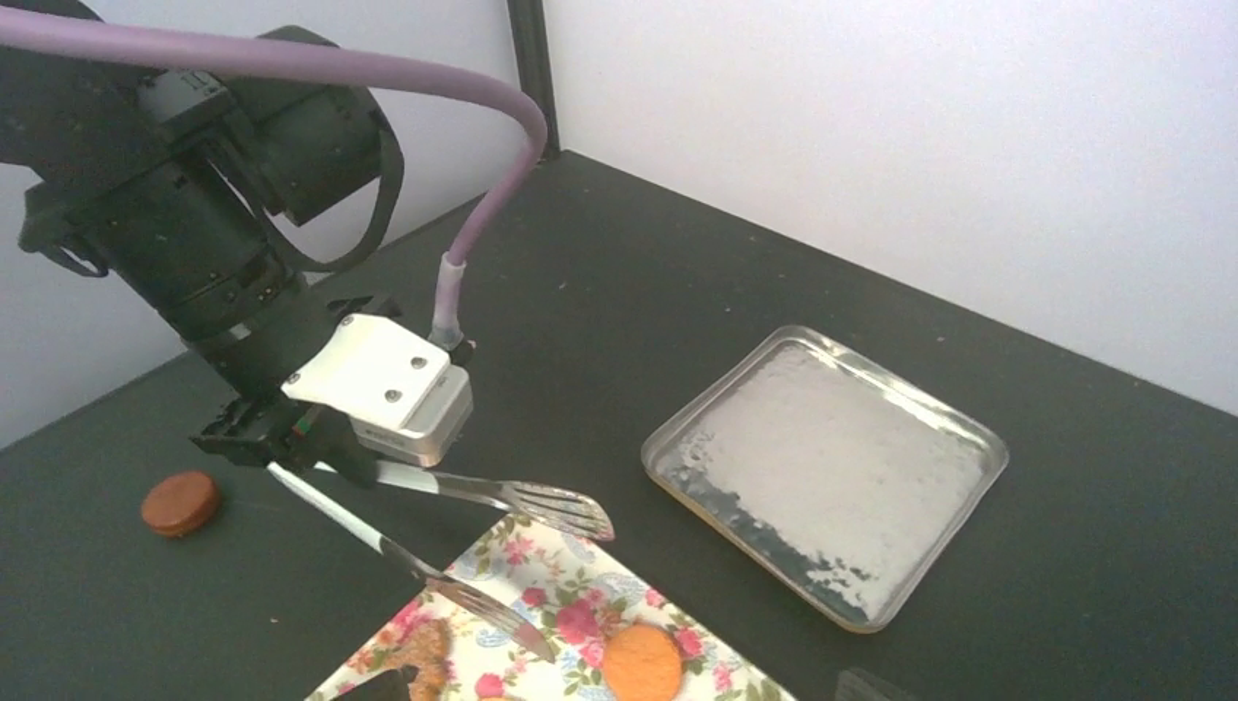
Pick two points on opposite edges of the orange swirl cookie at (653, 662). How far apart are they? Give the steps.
True span ≈ 4.2 cm
Edge pixels: (602, 662), (681, 662)
Apparent span = 681 - 602 = 79 px
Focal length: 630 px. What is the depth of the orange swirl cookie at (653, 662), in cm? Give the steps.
Depth = focal length × true span / apparent span = 630 × 4.2 / 79 = 33.5 cm
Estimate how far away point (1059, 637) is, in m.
0.339
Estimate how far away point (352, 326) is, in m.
0.289
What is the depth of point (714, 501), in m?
0.409
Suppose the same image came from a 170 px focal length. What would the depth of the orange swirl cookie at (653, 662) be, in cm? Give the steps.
Depth = focal length × true span / apparent span = 170 × 4.2 / 79 = 9.0 cm
